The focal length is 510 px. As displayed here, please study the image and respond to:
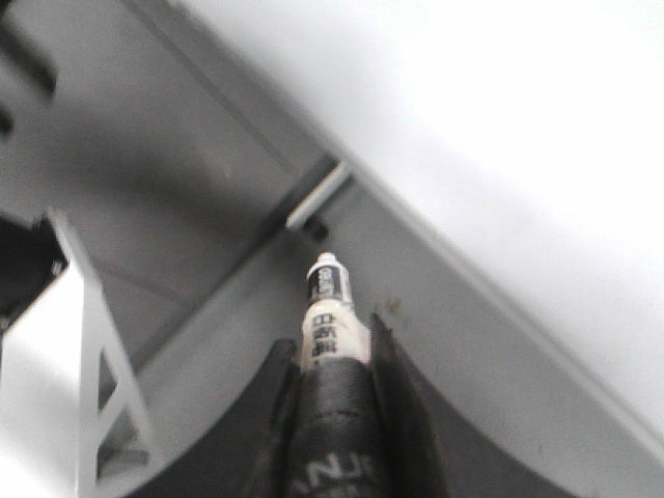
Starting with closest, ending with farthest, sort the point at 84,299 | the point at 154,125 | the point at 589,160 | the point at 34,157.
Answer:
the point at 589,160 → the point at 84,299 → the point at 34,157 → the point at 154,125

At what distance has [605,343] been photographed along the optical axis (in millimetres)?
318

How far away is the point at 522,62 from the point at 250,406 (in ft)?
0.87

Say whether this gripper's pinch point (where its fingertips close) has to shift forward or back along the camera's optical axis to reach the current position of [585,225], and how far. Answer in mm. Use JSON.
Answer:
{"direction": "forward", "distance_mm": 175}

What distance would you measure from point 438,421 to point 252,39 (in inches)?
22.66

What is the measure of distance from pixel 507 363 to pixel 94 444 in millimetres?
750

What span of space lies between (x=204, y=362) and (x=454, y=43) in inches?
45.09

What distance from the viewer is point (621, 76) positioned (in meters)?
0.24

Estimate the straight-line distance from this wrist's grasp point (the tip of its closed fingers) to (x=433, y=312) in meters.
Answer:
1.00

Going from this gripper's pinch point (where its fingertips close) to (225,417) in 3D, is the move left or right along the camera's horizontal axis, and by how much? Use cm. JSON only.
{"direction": "left", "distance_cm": 1.9}

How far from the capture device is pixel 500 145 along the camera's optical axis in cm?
32.3

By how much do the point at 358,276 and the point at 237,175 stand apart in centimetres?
36.3

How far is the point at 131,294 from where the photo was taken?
3.911ft

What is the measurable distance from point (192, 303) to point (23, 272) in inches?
34.91

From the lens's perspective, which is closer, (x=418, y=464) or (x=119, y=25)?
(x=418, y=464)

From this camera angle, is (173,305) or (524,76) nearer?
(524,76)

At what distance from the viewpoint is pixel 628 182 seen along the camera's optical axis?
0.26m

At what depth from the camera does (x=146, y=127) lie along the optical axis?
92.0 centimetres

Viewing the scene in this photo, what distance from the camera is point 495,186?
341 millimetres

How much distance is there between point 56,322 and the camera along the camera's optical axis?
47.2 centimetres

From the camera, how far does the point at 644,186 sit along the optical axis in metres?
0.25

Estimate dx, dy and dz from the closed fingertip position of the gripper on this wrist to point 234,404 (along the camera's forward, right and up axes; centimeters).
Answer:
(-3.3, -1.8, 0.5)

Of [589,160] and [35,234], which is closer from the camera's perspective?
[589,160]

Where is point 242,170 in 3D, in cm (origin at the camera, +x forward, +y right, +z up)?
(111.7, -18.9, 14.5)

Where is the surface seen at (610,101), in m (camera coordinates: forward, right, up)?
(0.250, 0.137, 0.066)

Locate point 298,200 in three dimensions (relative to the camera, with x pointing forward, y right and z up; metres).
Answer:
(1.275, -0.076, 0.091)

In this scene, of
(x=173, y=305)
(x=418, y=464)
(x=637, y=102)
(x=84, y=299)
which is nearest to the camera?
(x=418, y=464)
